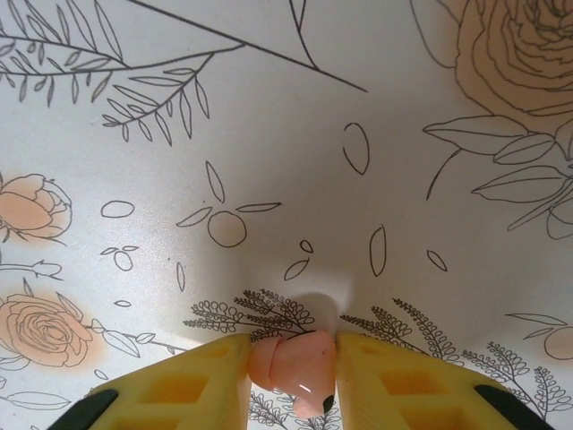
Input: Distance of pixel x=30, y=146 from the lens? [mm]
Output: Seen from the camera, pixel x=30, y=146 lies at a depth of 75 mm.
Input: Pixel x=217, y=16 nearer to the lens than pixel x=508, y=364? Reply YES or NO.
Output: YES
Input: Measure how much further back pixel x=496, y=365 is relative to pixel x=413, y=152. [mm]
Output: Relative to pixel x=413, y=152, pixel x=496, y=365 is further back by 22 mm.
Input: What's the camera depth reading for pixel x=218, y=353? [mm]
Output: Pixel x=218, y=353 has a depth from the camera of 79 mm.
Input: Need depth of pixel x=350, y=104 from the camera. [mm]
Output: The camera sees pixel x=350, y=104 at a depth of 67 mm.
